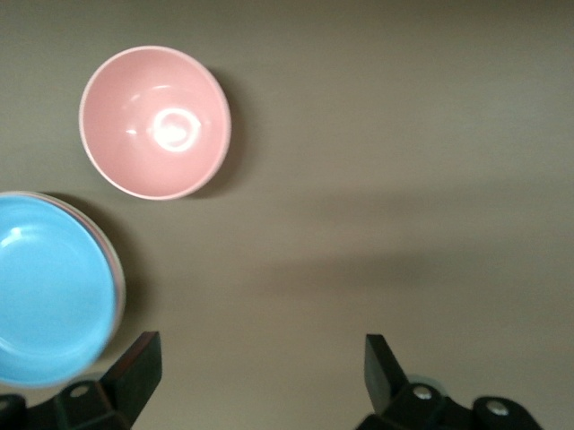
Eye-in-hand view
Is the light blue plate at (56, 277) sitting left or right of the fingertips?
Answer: left
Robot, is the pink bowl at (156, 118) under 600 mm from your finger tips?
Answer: yes
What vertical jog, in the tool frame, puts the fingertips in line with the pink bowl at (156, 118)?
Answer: 137 mm up
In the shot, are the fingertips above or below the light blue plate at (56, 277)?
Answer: below
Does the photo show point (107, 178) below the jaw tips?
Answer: no
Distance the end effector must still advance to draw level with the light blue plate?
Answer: approximately 214 mm
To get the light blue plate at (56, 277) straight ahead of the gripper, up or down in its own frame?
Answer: down
